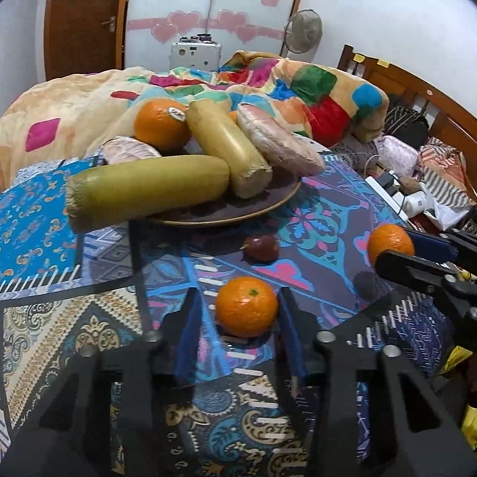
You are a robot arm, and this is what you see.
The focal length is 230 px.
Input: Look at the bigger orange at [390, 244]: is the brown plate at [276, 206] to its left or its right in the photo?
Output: Left
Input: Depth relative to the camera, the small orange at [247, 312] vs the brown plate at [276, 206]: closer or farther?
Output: Closer
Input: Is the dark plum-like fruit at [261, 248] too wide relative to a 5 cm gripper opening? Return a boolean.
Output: False
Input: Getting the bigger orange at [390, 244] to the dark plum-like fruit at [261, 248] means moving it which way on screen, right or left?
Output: Left
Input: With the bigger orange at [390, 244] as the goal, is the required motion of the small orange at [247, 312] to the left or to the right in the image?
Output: Right
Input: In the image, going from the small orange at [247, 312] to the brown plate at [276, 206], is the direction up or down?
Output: Up
